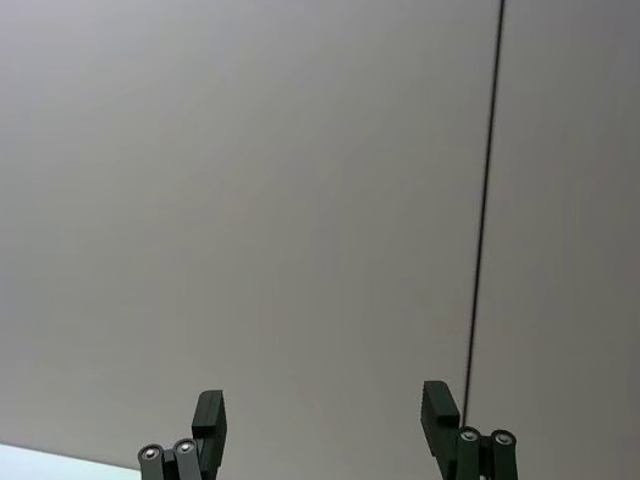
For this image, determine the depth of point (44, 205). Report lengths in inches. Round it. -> 21 in
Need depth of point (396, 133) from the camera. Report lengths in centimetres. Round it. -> 44 cm
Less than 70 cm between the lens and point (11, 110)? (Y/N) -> Y
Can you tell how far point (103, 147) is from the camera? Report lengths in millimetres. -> 508 mm
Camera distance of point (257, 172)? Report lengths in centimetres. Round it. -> 48 cm
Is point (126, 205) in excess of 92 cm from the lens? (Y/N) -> N
